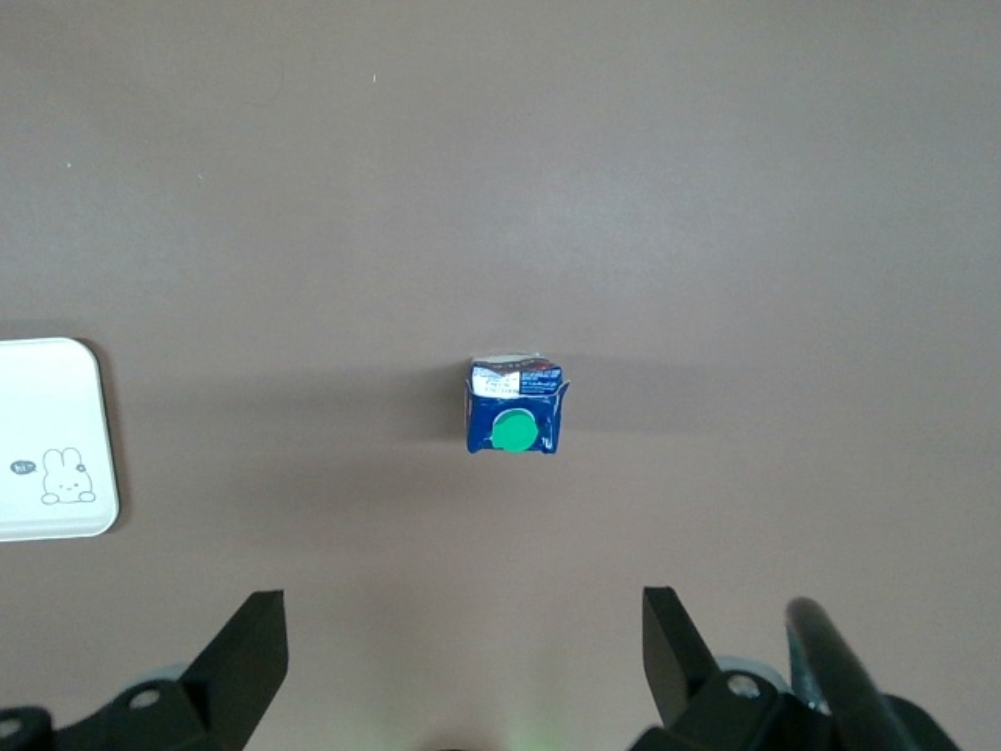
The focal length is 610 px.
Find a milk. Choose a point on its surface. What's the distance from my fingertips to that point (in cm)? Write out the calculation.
Where the fingertips would meet: pixel (464, 598), depth ~ 16.4 cm
Milk: pixel (515, 406), depth ~ 44.6 cm
Forward = object depth - fingertip depth = 44.6 - 16.4 = 28.2 cm
Right of the fingertips ~ 1.9 cm
Down from the fingertips ~ -3.9 cm
Distance = sqrt(forward**2 + right**2 + down**2) = sqrt(28.2**2 + 1.9**2 + (-3.9)**2) = 28.5 cm
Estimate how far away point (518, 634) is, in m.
0.691
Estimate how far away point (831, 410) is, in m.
0.652
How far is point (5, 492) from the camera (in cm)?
66.0
